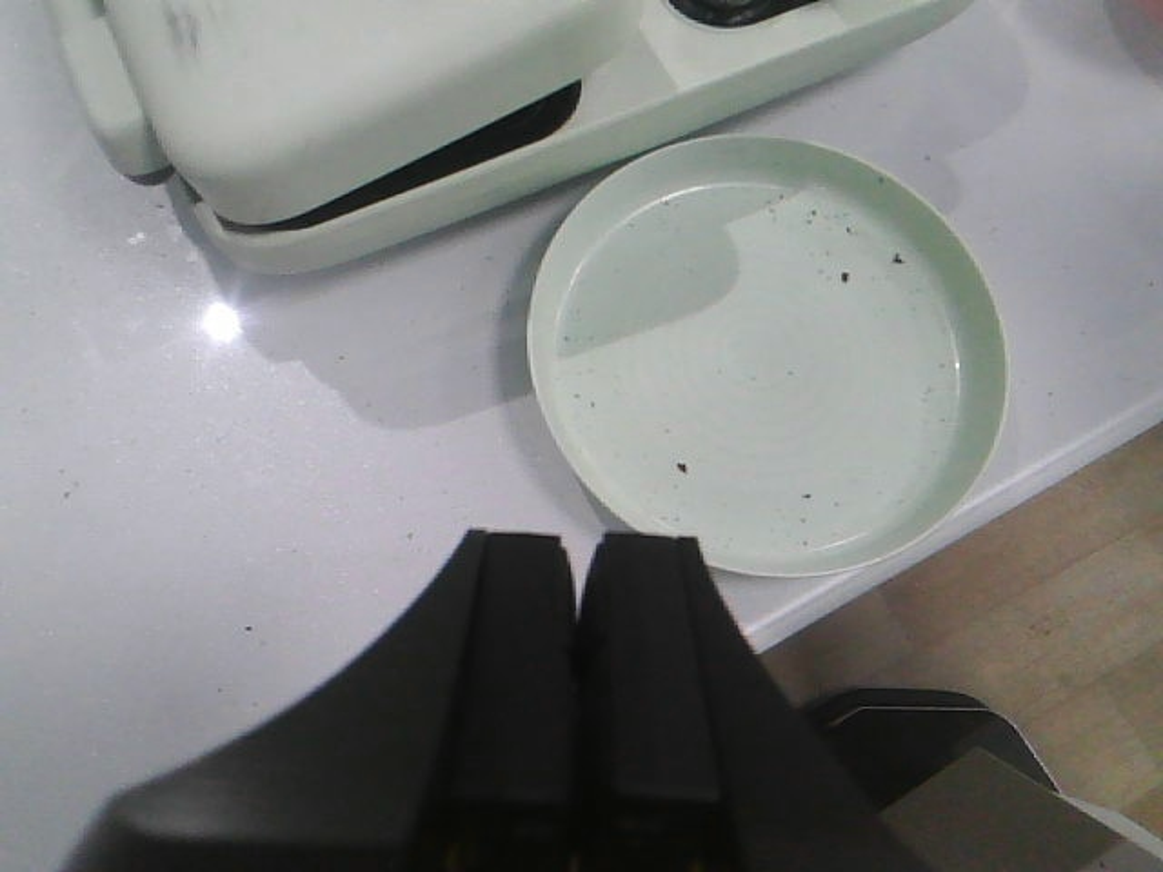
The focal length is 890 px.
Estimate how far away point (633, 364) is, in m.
0.363
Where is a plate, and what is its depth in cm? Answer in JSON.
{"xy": [769, 346], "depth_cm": 36.9}
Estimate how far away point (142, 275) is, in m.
0.369
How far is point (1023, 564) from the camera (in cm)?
112.5
